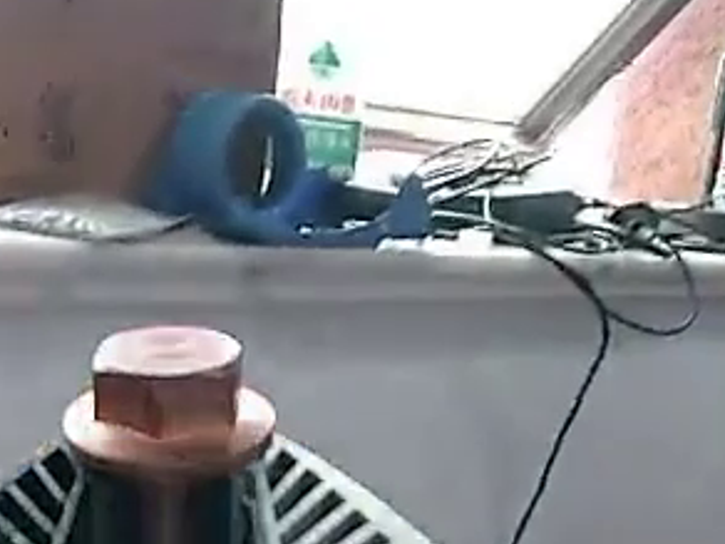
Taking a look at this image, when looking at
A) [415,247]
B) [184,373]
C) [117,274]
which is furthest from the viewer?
[415,247]

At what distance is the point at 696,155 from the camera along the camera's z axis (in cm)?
123.5

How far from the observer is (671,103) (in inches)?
49.37

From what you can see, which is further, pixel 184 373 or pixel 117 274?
pixel 117 274

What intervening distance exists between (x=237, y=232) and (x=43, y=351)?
0.383ft

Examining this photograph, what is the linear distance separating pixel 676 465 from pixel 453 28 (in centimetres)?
49.3

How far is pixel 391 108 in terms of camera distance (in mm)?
1120

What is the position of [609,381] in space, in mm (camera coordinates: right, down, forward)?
(168, 76, 822)

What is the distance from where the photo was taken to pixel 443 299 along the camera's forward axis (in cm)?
68.4

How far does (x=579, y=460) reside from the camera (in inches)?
31.92

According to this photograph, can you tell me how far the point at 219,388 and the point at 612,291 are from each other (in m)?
0.702

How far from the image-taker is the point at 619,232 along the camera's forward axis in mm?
855

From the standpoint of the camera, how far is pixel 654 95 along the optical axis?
1.268 meters

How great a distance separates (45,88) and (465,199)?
33.3 centimetres

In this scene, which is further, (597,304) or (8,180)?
(597,304)

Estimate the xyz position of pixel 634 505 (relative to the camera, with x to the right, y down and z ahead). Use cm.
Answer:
(19.3, 16.9, 86.2)

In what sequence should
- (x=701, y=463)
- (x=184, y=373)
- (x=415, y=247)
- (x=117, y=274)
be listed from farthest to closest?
(x=701, y=463) → (x=415, y=247) → (x=117, y=274) → (x=184, y=373)

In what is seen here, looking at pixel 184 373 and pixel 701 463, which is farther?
pixel 701 463

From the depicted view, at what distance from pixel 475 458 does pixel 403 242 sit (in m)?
0.160

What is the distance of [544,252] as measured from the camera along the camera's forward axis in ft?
2.459

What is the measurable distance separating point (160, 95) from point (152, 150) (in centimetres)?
2.8

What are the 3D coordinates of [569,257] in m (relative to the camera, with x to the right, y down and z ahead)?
(0.132, -0.010, 0.764)

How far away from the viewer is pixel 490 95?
121.6cm
